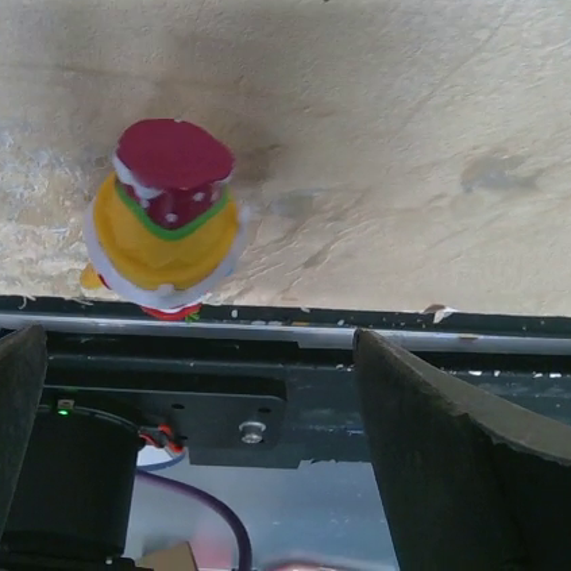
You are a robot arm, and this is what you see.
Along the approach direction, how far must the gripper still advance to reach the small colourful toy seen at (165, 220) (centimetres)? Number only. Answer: 0.5
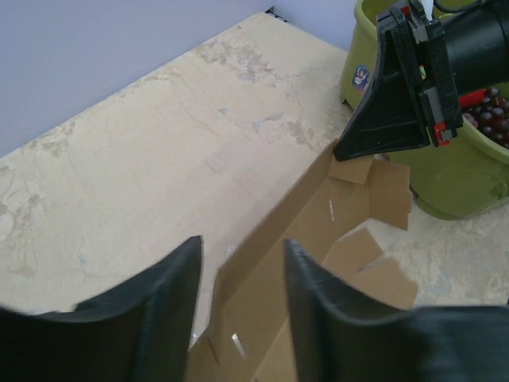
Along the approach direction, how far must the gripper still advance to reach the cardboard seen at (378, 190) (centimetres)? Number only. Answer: 14.4
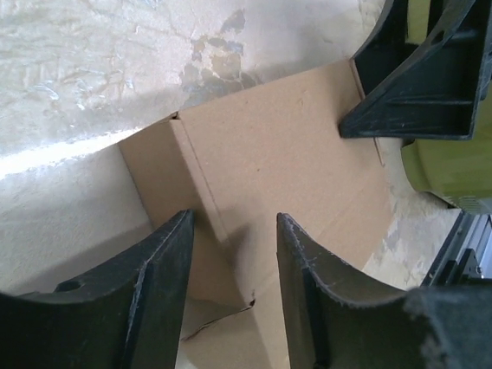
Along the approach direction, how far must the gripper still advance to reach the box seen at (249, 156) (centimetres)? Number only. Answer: 3.0
